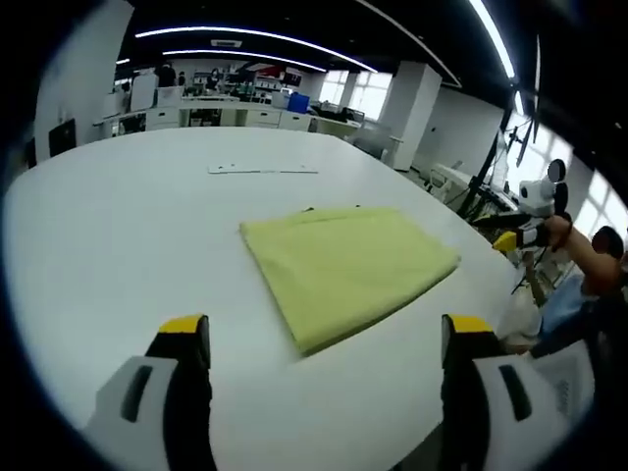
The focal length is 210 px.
What's the z-distance of the spot at (465, 94) from the camera? In cm, please. Round it. Return JSON. -> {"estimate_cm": 330}
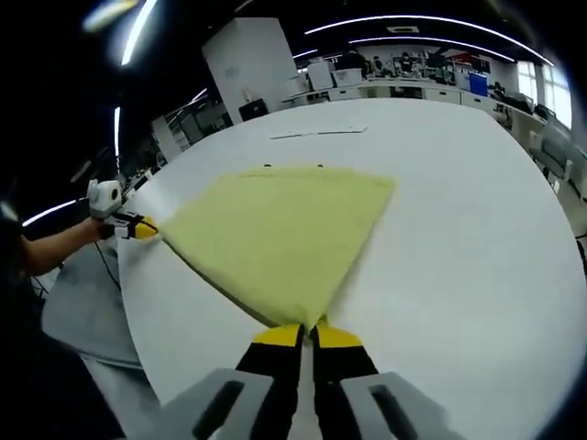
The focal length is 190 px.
What's the z-distance of the spot at (458, 324) from the camera? In cm, please. Round it. Return JSON. -> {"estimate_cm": 9}
